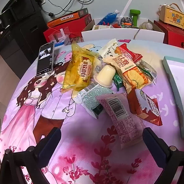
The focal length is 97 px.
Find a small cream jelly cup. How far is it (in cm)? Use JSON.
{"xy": [106, 75], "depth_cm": 19.4}
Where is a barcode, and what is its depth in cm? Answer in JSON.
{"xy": [117, 107], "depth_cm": 15.6}
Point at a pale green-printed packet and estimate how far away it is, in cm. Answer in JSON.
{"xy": [92, 96], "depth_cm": 19.1}
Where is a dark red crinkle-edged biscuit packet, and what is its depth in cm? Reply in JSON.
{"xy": [145, 105], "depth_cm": 13.8}
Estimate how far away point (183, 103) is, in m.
0.170
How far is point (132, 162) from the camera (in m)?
0.139
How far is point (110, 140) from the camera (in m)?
0.167
